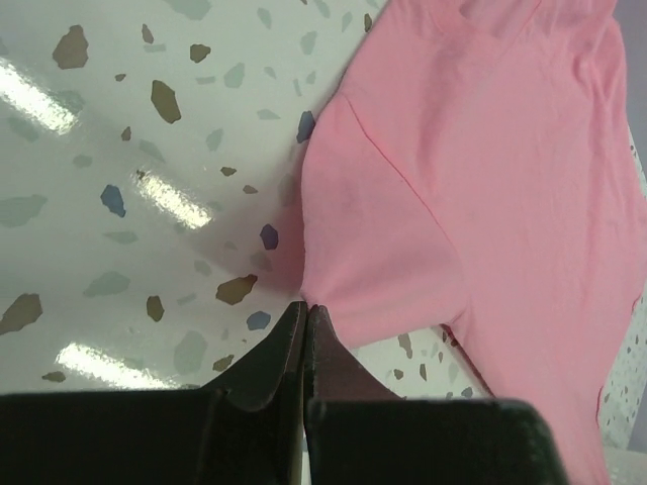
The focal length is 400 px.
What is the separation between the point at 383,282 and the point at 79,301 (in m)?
0.18

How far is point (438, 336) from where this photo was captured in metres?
0.35

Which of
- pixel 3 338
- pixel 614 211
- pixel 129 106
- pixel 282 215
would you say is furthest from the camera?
pixel 614 211

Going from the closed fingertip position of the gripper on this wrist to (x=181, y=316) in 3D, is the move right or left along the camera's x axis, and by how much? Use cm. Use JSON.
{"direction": "left", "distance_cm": 7.2}

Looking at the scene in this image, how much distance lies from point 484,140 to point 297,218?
196mm

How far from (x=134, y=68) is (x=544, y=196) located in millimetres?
386

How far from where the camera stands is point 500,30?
0.35 metres

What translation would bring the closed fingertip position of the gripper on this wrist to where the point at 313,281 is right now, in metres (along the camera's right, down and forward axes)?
(-0.002, -0.002, 0.101)

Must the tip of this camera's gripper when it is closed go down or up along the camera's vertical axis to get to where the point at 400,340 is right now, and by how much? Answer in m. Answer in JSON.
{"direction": "down", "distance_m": 0.052}

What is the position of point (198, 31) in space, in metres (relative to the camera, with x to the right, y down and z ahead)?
(-0.069, -0.112, 0.204)

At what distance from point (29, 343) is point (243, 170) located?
0.13 m

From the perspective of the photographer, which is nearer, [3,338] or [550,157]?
[3,338]

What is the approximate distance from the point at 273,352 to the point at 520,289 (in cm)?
34.9

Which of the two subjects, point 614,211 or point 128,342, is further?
point 614,211

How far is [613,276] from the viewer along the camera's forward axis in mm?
507

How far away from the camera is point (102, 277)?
0.19 m

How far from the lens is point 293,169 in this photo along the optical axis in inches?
9.67

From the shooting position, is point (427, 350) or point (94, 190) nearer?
point (94, 190)

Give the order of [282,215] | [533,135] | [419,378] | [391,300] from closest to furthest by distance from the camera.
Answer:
[282,215] → [391,300] → [419,378] → [533,135]

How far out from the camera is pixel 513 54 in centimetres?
36.4

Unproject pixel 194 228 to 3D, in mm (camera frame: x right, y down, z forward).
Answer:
(-73, -9, 212)

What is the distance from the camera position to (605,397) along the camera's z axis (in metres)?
0.61

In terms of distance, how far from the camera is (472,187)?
1.104 ft

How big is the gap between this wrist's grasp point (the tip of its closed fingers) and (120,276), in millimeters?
105

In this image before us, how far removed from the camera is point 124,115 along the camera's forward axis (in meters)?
0.19

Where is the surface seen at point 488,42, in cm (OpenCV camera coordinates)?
(13.7, -17.5, 33.7)

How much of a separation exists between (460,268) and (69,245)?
0.27m
